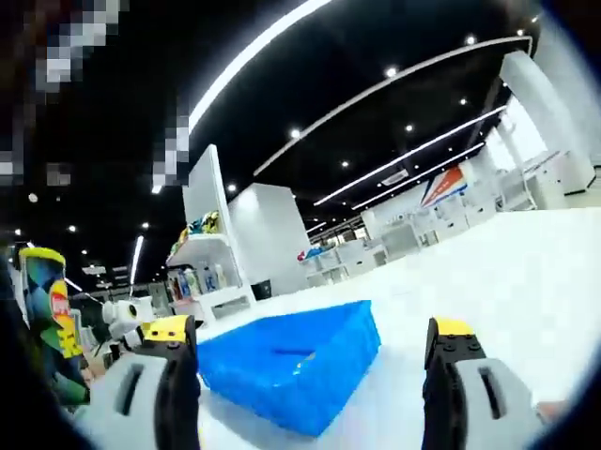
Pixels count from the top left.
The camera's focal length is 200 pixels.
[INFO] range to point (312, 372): 4.5 in
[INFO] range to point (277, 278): 108.8 in
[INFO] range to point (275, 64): 64.3 in
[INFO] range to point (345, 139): 135.7 in
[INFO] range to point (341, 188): 200.5 in
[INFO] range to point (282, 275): 111.6 in
